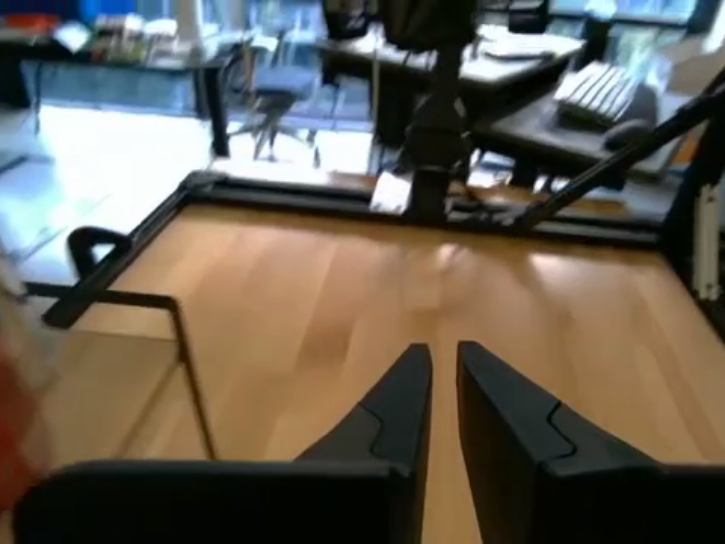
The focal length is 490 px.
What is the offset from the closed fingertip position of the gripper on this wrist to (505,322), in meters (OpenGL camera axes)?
(0.148, -0.038, -0.446)

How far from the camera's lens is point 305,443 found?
1.366 ft

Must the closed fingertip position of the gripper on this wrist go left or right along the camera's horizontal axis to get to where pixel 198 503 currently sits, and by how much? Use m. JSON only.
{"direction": "left", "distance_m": 0.029}

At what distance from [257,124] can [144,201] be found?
805mm

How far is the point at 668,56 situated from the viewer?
285.7 centimetres

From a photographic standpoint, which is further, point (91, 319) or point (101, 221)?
point (101, 221)

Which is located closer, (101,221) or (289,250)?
(289,250)

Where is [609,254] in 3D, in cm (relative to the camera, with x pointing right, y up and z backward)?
(35.7, 2.5, -68.4)

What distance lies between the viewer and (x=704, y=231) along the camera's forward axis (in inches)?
24.56

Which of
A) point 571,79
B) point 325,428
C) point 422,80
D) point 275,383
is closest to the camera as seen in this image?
point 325,428

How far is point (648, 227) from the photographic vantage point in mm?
720

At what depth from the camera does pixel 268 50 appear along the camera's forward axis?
104.92 inches

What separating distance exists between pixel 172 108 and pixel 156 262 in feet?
11.198

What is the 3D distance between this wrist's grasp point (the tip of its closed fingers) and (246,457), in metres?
0.342

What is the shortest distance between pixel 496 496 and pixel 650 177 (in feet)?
2.888

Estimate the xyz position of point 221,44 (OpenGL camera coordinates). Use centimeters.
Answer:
(-61.1, 98.8, -216.5)

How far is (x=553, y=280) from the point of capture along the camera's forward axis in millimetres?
627

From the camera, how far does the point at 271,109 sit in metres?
2.951

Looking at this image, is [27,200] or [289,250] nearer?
[289,250]

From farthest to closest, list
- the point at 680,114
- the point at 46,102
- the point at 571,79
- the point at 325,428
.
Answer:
1. the point at 46,102
2. the point at 571,79
3. the point at 680,114
4. the point at 325,428

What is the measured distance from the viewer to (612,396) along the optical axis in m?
0.465

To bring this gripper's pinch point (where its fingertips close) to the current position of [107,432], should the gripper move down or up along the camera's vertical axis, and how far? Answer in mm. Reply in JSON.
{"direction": "down", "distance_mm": 59}

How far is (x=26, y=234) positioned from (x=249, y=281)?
2208 mm

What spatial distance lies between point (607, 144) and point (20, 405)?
3.023 ft

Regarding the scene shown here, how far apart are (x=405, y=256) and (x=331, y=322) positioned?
166mm

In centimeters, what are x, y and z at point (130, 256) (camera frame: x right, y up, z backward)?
(-28.8, 2.0, -62.5)

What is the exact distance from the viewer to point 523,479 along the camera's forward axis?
60 millimetres
